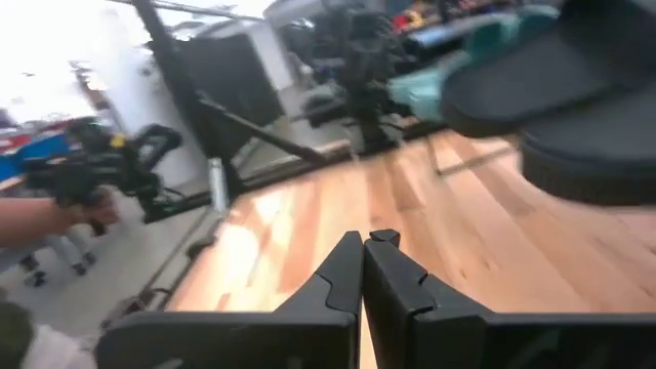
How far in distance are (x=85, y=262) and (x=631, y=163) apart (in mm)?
4365

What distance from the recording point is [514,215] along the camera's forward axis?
40.0cm

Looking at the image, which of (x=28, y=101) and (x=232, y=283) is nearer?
(x=232, y=283)

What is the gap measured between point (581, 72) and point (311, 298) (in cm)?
26.0

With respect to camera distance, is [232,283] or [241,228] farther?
[241,228]

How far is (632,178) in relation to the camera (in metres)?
0.137

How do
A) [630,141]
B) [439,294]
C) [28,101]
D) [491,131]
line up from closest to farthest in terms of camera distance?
[439,294] → [630,141] → [491,131] → [28,101]

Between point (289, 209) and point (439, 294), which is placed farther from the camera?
point (289, 209)

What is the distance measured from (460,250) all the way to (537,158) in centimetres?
24.0

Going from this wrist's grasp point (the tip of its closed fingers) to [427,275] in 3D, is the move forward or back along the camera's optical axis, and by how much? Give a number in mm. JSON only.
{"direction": "back", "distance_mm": 35}

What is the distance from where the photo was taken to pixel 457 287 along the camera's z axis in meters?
0.336

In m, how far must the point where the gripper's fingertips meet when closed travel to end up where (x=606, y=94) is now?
0.198

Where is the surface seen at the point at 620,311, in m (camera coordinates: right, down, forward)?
(0.228, 0.098, 0.258)

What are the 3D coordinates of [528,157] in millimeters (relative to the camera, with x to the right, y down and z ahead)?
(100, -15, 167)

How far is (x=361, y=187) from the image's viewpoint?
624mm

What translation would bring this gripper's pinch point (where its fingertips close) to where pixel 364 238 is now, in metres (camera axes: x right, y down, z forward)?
(0.037, 0.053, 0.346)

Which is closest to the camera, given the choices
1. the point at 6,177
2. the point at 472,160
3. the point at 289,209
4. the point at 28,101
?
the point at 472,160

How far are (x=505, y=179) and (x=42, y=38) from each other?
454.4cm

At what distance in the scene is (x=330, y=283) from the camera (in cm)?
6.9

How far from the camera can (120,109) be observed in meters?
3.769

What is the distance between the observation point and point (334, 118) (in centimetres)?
117.7

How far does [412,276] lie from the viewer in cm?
7.3

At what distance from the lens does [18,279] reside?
364.8 cm

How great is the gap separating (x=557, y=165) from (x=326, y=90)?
3.652 ft

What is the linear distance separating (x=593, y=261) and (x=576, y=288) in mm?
39

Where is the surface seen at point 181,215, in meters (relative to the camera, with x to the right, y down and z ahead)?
(-0.380, 0.076, 0.855)

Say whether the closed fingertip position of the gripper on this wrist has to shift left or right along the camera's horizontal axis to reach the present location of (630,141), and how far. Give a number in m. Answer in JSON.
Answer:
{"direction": "right", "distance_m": 0.125}
